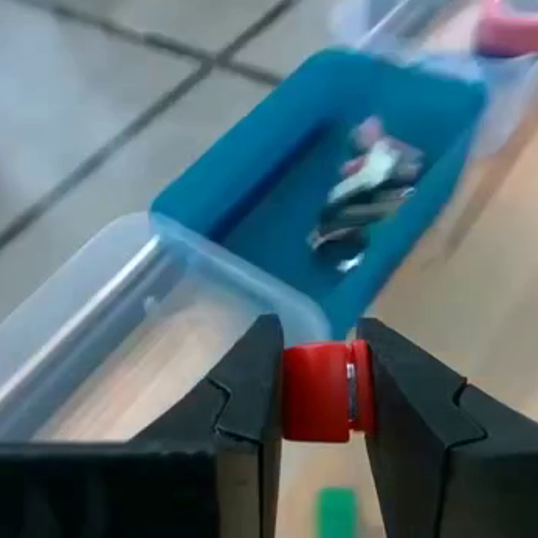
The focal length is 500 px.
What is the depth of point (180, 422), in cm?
6.3
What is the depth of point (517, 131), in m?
0.36
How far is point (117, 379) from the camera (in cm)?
30.1
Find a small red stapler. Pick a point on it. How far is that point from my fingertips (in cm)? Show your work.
Where the fingertips would meet: pixel (321, 351), depth ≈ 11.0 cm
Small red stapler: pixel (317, 394), depth ≈ 9.1 cm
Forward = object depth - fingertip depth = 9.1 - 11.0 = -1.9 cm
Right of the fingertips ≈ -0.3 cm
Down from the fingertips ≈ 0.5 cm
Straight-line distance = √(forward² + right² + down²) = √((-1.9)² + (-0.3)² + 0.5²) = 2.0 cm
